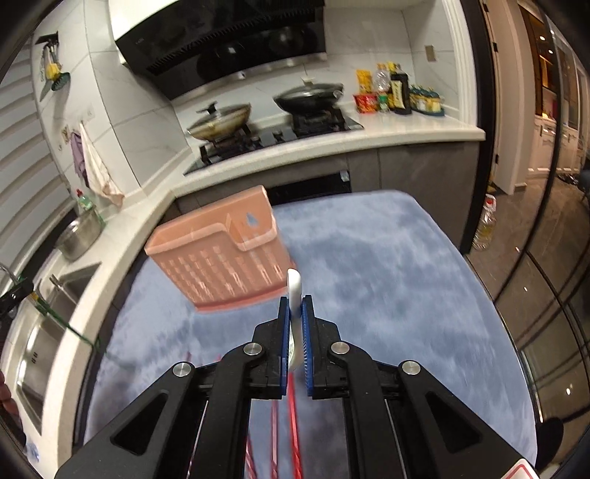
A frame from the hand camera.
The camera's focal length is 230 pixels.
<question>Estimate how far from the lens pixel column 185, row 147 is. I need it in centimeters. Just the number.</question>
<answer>117.9</answer>
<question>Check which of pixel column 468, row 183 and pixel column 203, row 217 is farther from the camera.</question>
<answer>pixel column 468, row 183</answer>
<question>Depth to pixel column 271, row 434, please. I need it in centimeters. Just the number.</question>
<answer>19.1</answer>
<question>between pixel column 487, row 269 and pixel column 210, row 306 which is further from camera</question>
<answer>pixel column 487, row 269</answer>
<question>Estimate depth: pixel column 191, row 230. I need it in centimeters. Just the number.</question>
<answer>32.8</answer>
